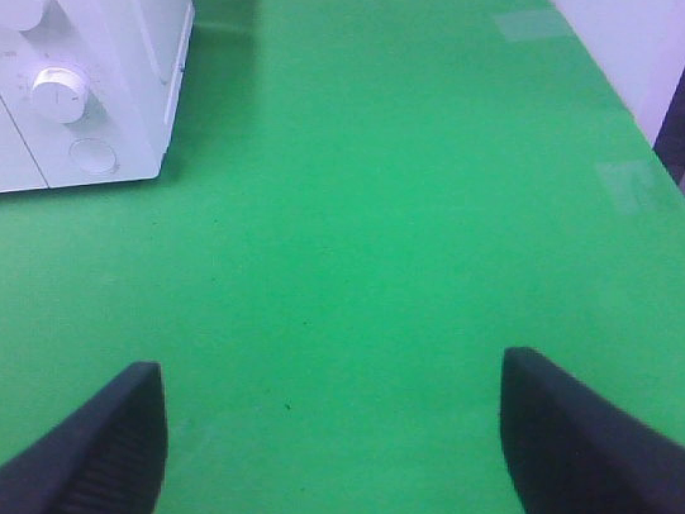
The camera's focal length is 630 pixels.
1. The white wall seen at (627, 14) is how far from the spot at (200, 1)? [centimetres]
47.2 centimeters
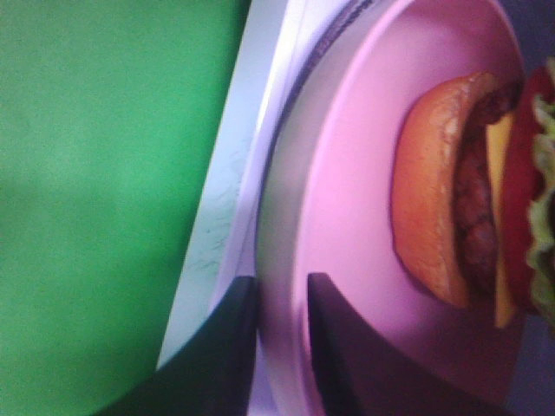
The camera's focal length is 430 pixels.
2. The burger seen at (468, 190) is how far from the spot at (246, 301)? [centimetres]
11.1 centimeters
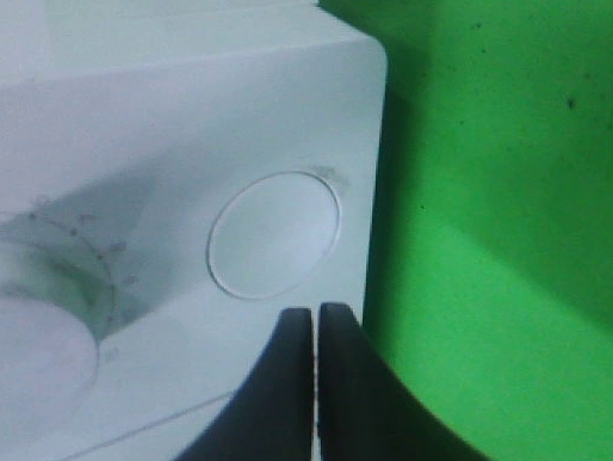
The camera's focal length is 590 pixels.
3. The spot at (298, 415) is how far from the round button seen at (274, 234)? [centimetres]
6.3 centimeters
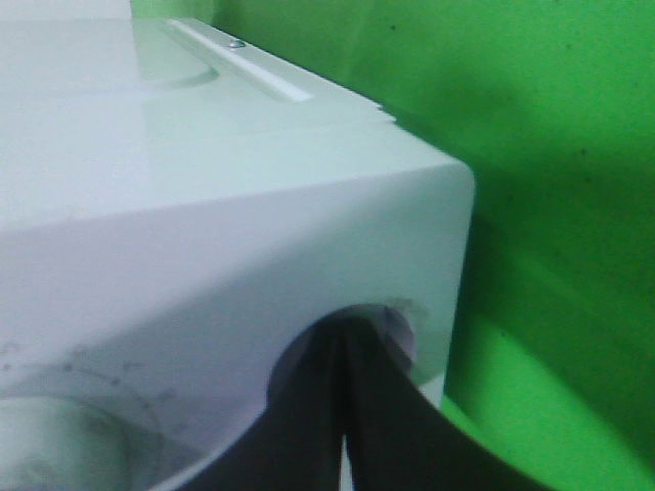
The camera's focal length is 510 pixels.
4. The spot at (608, 315) is how far from the release button seen at (398, 320)? [centimetres]
4.0 centimeters
